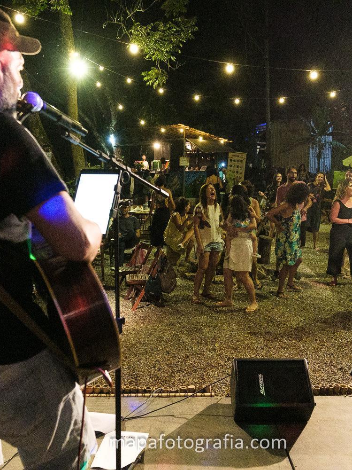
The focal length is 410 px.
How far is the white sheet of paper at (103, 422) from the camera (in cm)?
322.3
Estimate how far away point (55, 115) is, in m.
2.023
